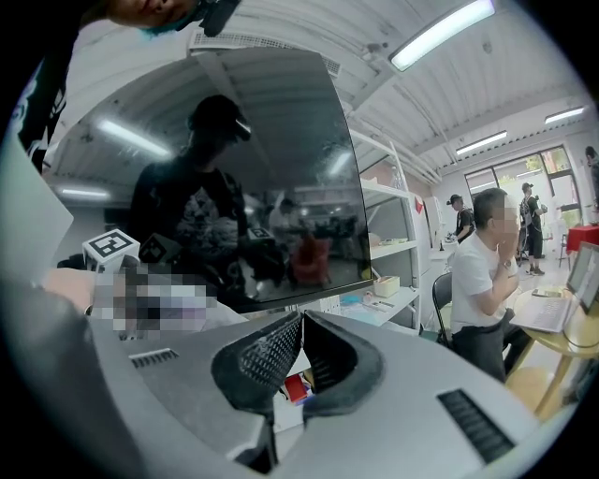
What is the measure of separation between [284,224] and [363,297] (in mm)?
1128

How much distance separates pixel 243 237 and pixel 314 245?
0.350 feet

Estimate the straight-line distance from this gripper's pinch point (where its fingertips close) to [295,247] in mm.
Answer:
114

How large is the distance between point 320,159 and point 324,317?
24.2cm

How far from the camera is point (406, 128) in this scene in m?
1.693

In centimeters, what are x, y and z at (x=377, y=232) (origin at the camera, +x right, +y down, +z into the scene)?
(84.1, -8.7, 147.8)

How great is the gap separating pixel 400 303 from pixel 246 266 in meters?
1.139

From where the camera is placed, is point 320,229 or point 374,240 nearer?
point 320,229

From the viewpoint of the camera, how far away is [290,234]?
0.211 meters

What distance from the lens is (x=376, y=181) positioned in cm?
97.3

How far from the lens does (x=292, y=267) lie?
21.0 cm

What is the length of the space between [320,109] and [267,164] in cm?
18.3

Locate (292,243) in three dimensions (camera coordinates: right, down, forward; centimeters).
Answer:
(-1.6, 0.5, 21.2)

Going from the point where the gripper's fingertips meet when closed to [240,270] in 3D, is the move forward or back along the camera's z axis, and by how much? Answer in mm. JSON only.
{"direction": "forward", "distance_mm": 81}

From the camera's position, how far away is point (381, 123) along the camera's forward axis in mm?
1659

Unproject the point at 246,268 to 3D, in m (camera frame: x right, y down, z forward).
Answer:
(-0.080, 0.041, 0.191)

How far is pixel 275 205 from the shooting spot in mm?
205

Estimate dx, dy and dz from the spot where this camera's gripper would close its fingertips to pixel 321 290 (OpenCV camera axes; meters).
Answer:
(0.037, 0.029, 0.115)

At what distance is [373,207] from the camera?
4.862 feet

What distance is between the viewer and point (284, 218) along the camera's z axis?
0.685 feet

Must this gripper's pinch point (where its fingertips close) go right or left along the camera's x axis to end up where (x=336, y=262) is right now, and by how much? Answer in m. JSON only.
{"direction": "right", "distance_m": 0.063}

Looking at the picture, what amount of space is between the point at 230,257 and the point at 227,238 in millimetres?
28

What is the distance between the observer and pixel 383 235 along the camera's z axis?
1.418 metres

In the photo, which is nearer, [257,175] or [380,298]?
[257,175]

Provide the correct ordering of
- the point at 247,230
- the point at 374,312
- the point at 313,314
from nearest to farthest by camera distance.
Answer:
1. the point at 313,314
2. the point at 247,230
3. the point at 374,312

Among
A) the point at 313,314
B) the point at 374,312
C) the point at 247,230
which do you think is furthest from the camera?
the point at 374,312

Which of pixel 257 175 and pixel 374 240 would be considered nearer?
pixel 257 175
